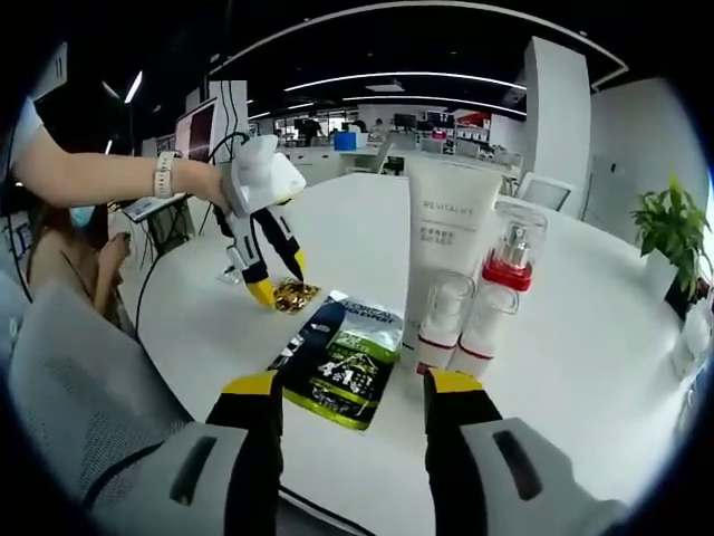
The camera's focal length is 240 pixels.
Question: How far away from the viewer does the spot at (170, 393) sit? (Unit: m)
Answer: 0.168 metres

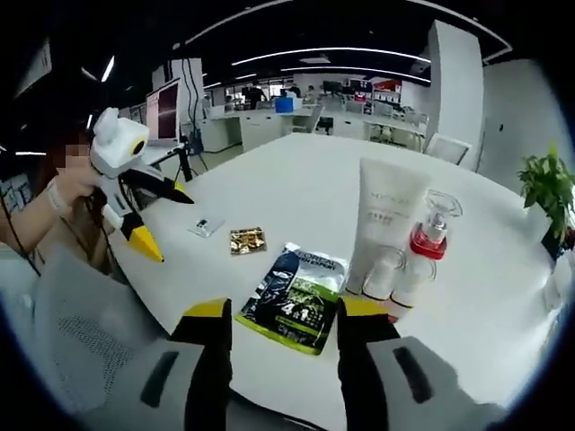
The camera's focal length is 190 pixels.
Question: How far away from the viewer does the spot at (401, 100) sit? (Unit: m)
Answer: 3.518 metres

